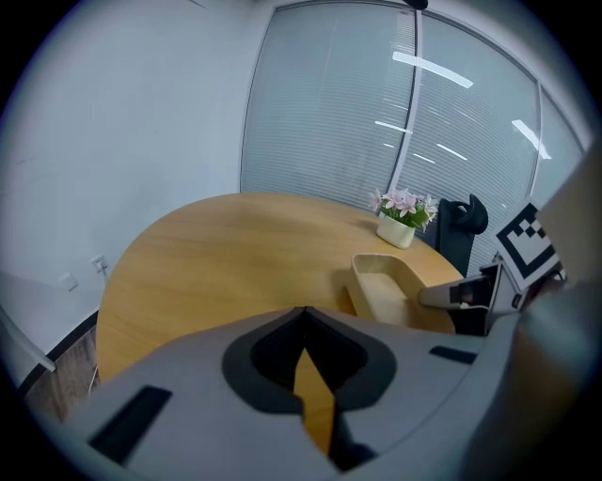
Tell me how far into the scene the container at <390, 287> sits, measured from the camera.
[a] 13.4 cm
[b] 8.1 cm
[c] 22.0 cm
[c] 22.0 cm
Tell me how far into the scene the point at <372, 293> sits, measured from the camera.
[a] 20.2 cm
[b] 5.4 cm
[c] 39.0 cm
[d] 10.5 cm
[a] 20.2 cm
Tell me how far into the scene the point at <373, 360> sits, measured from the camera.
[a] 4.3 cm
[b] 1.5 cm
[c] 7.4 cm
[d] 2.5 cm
[a] 4.3 cm
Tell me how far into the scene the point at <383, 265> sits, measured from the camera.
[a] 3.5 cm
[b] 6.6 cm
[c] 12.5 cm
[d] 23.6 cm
[d] 23.6 cm
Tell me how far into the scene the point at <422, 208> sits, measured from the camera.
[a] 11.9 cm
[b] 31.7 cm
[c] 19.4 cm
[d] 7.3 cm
[b] 31.7 cm
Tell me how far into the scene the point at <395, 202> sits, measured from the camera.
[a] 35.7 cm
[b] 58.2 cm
[a] 35.7 cm
